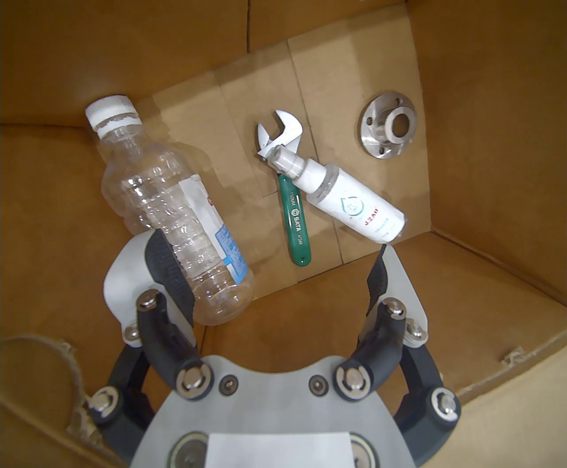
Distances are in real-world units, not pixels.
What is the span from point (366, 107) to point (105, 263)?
0.241m

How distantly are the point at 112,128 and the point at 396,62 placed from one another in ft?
0.737

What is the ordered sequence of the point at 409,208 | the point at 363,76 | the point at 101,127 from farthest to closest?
1. the point at 409,208
2. the point at 363,76
3. the point at 101,127

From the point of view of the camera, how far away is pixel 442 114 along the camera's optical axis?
0.561ft

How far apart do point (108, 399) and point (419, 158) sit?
0.888 ft

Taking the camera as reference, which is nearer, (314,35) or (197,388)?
(197,388)

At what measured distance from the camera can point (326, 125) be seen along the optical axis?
7.11 inches

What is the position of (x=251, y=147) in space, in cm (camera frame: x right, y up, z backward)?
(-2.1, 7.6, -18.0)

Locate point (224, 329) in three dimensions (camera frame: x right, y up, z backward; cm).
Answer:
(-5.4, -9.9, -22.3)

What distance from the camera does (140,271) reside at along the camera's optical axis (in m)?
0.082

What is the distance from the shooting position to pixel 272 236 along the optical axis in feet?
0.707

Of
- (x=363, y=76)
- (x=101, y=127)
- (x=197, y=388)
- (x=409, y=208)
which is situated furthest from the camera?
(x=409, y=208)

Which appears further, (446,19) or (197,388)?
(446,19)

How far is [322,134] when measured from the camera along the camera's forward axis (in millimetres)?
183

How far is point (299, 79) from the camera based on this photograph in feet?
0.540

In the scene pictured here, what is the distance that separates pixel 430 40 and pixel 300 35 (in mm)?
103

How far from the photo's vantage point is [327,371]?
0.192ft

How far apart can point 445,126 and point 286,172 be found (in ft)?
0.476

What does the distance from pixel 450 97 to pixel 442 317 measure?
0.574 feet

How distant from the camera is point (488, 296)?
6.07 inches

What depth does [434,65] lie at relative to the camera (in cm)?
15.9

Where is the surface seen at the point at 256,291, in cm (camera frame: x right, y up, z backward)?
(-2.1, -6.3, -24.0)
